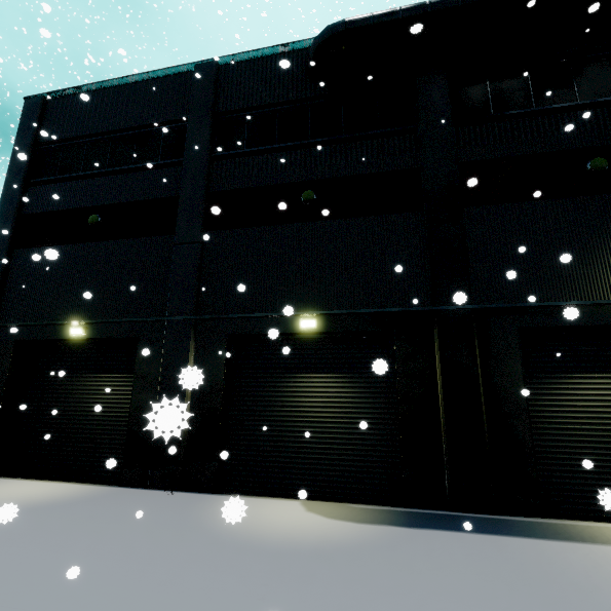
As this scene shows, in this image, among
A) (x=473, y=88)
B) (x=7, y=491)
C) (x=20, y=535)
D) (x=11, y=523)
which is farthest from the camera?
(x=473, y=88)

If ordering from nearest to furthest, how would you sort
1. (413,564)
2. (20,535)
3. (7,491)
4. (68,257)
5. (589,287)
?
(413,564), (20,535), (589,287), (7,491), (68,257)

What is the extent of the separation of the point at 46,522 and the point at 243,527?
13.7 ft

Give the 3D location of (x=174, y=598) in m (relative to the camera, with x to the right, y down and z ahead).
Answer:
(-1.76, 3.92, 4.30)

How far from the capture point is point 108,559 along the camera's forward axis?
532 centimetres

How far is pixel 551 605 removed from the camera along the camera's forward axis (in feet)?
13.7

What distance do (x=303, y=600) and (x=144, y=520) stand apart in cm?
439

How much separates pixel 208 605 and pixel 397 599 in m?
2.49

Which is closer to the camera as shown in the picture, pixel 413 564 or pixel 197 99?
pixel 413 564

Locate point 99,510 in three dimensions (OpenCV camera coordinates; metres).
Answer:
(-4.74, 4.73, 7.46)

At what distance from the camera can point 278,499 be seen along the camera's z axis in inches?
327

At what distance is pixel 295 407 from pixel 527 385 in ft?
20.1

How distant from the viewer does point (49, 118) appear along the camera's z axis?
46.5ft

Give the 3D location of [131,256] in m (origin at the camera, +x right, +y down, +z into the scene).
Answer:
(-6.02, -1.68, 11.50)

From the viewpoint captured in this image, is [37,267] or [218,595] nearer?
[218,595]

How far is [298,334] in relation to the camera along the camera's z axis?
983 cm

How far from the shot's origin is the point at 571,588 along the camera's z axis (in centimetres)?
455

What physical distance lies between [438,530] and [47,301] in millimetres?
13809

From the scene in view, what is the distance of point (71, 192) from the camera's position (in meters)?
12.9

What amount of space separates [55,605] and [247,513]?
12.4ft

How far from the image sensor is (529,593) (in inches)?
175

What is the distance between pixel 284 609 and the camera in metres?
4.09

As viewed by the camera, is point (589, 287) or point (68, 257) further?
point (68, 257)
